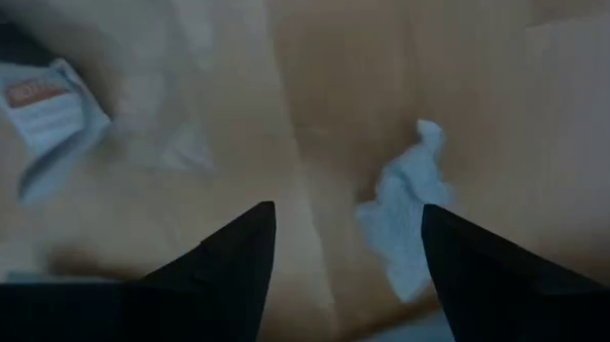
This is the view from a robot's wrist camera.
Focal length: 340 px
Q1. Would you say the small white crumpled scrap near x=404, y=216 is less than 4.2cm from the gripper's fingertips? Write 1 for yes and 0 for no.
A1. 1

